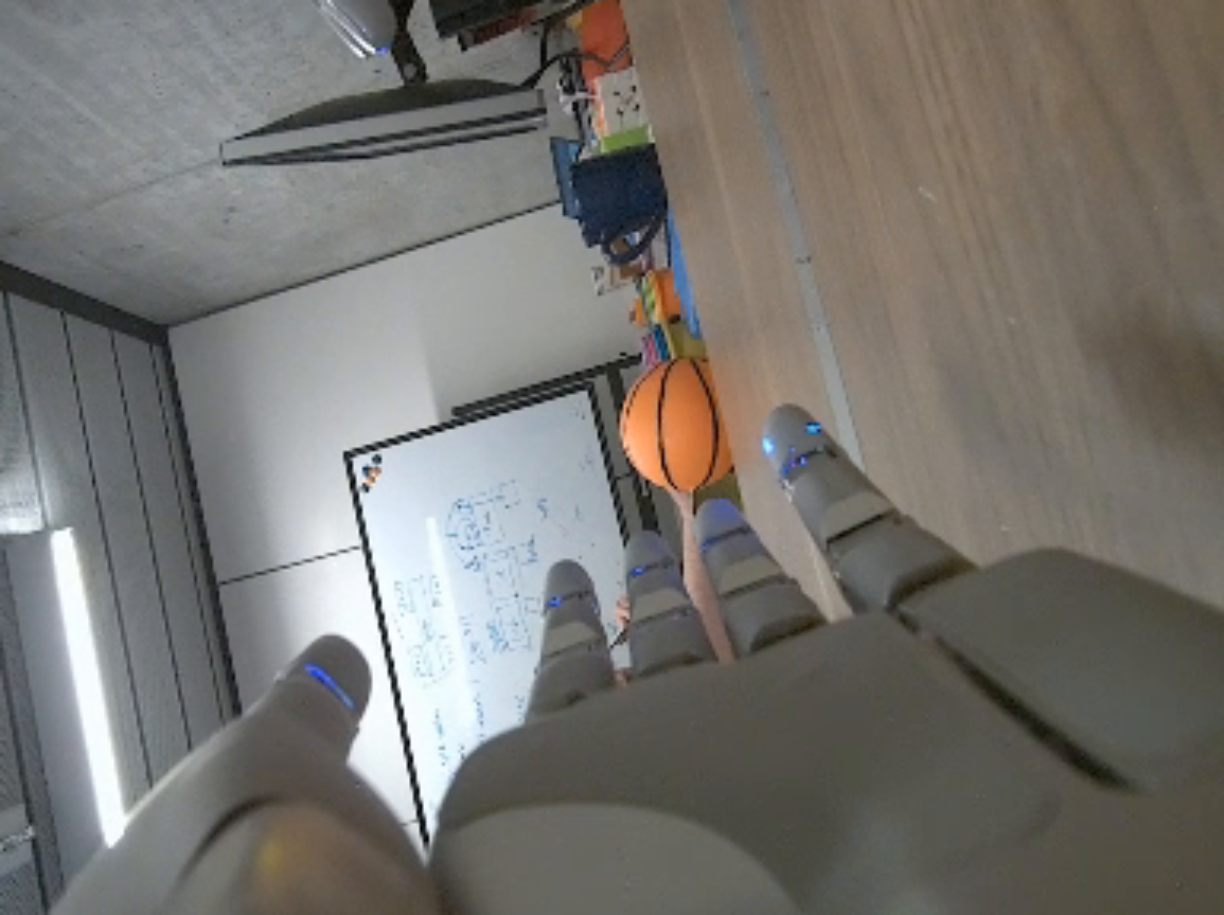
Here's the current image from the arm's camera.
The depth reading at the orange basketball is 61.6 cm.
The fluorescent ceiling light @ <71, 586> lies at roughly 173.2 cm from the camera.
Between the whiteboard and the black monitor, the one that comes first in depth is the black monitor.
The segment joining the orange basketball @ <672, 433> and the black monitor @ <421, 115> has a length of 44.7 cm.
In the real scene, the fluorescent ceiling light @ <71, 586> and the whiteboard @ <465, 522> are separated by 101.5 cm, point to point.
